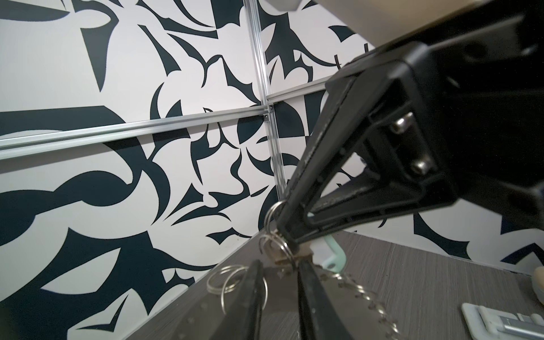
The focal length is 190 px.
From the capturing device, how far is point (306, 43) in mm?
614

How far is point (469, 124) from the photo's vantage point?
0.07 metres

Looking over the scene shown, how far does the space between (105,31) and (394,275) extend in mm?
815

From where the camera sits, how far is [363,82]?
0.255ft

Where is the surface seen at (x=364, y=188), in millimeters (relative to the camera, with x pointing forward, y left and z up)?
(103, -46, -13)

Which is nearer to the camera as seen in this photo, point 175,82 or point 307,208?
point 307,208

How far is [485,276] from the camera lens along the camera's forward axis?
39.0 centimetres

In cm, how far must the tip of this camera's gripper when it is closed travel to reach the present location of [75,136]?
48.2

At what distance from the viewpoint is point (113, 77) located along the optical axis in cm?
42.0

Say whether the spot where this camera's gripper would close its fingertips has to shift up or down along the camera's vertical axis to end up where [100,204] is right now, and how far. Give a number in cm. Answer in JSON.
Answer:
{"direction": "down", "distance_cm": 3.5}

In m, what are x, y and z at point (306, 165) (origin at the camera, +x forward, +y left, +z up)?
(0.093, -0.013, -0.001)

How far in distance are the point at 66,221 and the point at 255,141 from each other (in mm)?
530

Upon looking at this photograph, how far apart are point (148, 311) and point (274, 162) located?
57.5 cm

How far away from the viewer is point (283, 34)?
657 mm

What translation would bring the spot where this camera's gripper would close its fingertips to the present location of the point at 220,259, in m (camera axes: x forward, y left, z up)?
(0.526, 0.191, -0.245)

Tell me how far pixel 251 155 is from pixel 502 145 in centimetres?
69.1

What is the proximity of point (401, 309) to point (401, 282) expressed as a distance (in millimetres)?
65

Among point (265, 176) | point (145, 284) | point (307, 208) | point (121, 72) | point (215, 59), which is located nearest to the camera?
point (307, 208)

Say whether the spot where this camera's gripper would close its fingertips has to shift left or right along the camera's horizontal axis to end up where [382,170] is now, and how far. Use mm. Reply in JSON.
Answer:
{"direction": "right", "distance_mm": 54}

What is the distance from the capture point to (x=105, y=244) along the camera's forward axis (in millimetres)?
418

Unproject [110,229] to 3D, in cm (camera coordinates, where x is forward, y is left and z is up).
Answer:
(42.3, 37.7, -13.9)

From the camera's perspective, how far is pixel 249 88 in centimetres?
71.4

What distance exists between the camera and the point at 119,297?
16.95 inches

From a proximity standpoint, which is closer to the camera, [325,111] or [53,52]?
[325,111]

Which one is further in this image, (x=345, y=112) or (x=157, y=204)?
(x=157, y=204)

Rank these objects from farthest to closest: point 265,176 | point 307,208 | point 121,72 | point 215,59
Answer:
point 265,176 → point 215,59 → point 121,72 → point 307,208

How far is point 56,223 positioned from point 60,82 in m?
0.25
